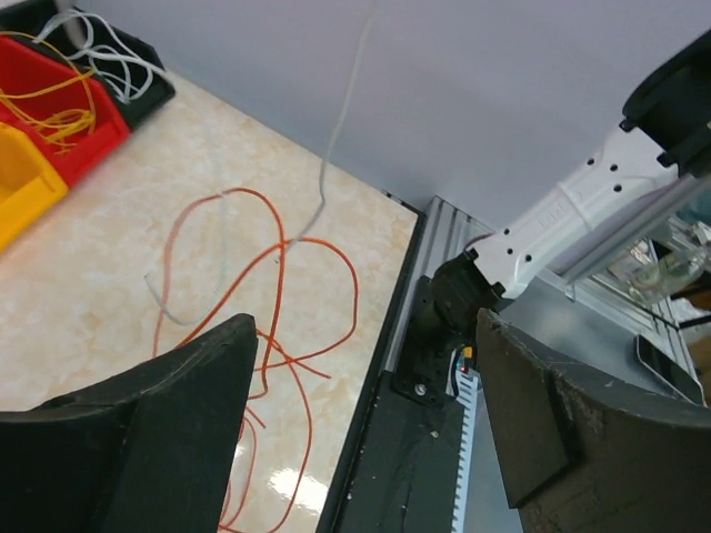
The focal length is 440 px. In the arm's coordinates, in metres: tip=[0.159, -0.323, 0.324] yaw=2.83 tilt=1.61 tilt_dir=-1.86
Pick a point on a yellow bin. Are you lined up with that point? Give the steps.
Yellow bin: pixel (30, 185)
Going straight down, the gripper lands at: (217, 520)
Error right in the image ≈ -0.250 m
Error up in the image ≈ 0.251 m
Image right, in the arm's axes = (cos(yaw), sin(yaw)) = (cos(2.83), sin(2.83)) = (-0.952, 0.307)
Image up, in the arm's axes = (-sin(yaw), cos(yaw)) = (-0.307, -0.952)
Move = error right * image right + error up * image up = -0.250 * (-0.952, 0.307) + 0.251 * (-0.307, -0.952) = (0.161, -0.316) m
New position = tip + move = (0.159, -0.323) + (0.161, -0.316) = (0.320, -0.639) m
Distance to move = sqrt(0.161^2 + (-0.316)^2) = 0.355 m
Lined up (within 0.02 m)? 0.355 >= 0.02, so no
